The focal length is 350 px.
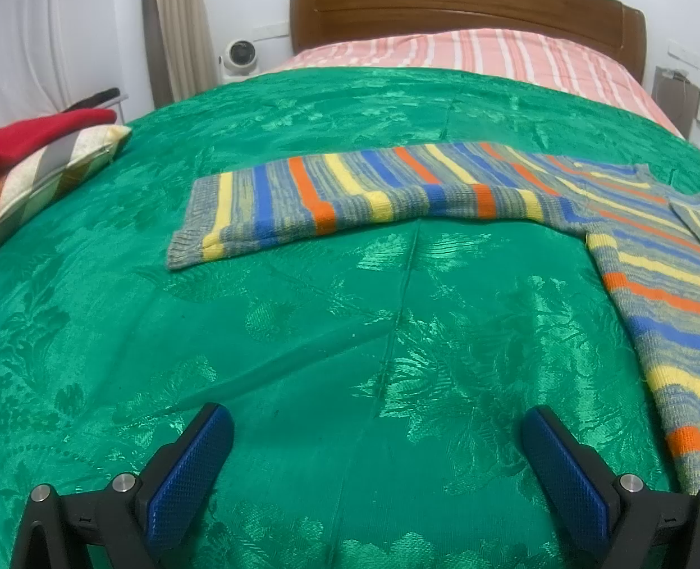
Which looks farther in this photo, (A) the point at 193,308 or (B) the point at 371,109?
(B) the point at 371,109

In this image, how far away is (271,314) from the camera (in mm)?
126

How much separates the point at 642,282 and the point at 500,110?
0.372 m

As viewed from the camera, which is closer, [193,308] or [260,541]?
[260,541]

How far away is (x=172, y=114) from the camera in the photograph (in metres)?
0.520

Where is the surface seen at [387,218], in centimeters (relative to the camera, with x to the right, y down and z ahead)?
(1.8, -3.2, 16.7)

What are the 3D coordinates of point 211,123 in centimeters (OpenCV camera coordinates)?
(-18.0, -20.8, 38.9)

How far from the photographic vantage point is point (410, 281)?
13.5 centimetres

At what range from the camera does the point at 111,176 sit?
0.296m

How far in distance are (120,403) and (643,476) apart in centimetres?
17.3

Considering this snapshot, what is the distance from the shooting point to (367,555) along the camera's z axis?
0.209ft

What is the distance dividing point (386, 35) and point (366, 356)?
5.715 feet

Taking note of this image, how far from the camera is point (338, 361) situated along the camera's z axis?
10.8cm

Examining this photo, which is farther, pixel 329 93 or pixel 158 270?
pixel 329 93

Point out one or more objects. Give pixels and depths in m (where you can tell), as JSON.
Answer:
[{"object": "green bedspread", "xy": [323, 332], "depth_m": 0.118}, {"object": "wooden headboard", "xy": [463, 6]}, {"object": "striped pillow", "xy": [26, 186]}, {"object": "red garment", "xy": [3, 146]}]

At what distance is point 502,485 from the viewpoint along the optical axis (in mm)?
73

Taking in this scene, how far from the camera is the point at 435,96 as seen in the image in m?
0.452

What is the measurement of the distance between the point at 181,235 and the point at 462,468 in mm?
167
